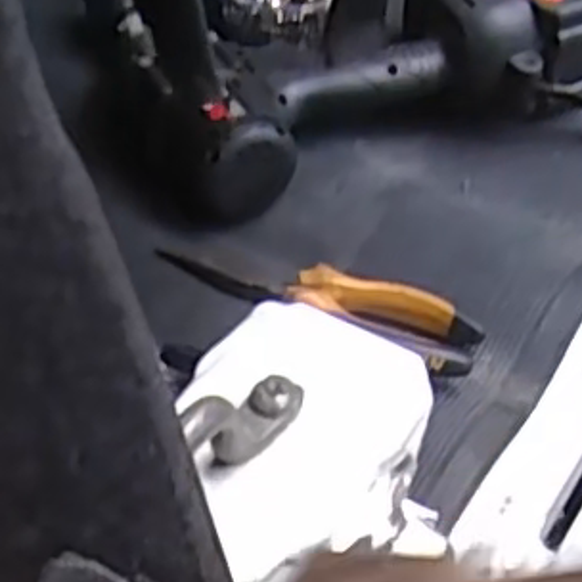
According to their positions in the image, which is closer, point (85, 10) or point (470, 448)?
point (470, 448)

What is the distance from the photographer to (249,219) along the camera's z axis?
1.848 feet

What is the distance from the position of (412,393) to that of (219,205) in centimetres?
38.7

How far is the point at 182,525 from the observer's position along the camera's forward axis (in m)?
0.130

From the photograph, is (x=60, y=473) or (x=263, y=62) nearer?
(x=60, y=473)

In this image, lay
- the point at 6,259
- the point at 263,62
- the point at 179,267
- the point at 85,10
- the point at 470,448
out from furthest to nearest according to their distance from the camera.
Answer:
the point at 85,10 → the point at 263,62 → the point at 179,267 → the point at 470,448 → the point at 6,259

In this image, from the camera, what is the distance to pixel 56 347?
0.117 m

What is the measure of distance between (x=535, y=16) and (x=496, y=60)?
29 mm

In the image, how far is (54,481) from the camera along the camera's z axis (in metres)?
0.119

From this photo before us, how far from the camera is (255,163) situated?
0.542m

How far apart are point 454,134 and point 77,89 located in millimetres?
220

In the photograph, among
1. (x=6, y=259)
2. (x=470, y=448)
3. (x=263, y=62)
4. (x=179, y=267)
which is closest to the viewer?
(x=6, y=259)

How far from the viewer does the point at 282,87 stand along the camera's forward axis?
0.574 meters

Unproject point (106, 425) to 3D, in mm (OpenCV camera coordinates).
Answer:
(-21, 15, 122)

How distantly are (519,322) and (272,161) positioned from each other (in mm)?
146

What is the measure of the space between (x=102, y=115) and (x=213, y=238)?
120mm

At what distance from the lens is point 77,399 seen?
11.9 centimetres

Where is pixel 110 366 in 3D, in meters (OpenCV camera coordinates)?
(-0.020, 0.009, 0.121)

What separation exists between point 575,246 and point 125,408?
480 millimetres

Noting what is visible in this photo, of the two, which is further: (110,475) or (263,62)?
(263,62)

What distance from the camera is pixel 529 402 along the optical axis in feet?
1.659

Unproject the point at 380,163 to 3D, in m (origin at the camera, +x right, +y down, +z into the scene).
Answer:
(0.049, -0.071, 0.604)

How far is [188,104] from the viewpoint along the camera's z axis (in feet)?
1.781
